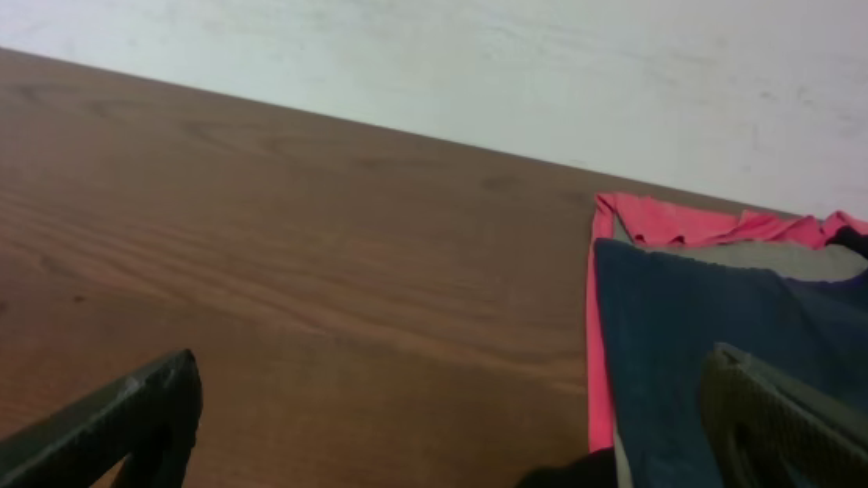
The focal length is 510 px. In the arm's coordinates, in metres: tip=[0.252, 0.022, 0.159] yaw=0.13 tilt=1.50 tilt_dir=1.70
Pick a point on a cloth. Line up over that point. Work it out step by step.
Cloth: pixel (851, 333)
Where the gripper would land: below the picture
Error right in the picture ≈ 0.319 m
Error up in the picture ≈ 0.217 m
Picture right, in the arm's axes = (cos(yaw), sin(yaw)) = (cos(0.13), sin(0.13)) = (0.992, 0.130)
Picture up, in the arm's axes = (-sin(yaw), cos(yaw)) = (-0.130, 0.992)
Move = error right × picture right + error up × picture up = 0.319 × (0.992, 0.130) + 0.217 × (-0.130, 0.992) = (0.288, 0.257) m
Target = tip + move = (0.252, 0.022) + (0.288, 0.257) = (0.540, 0.279) m
Length of the move = √(0.288² + 0.257²) = 0.386 m
Lined up before moving (within 0.02 m)? 0.386 ≥ 0.02, so no
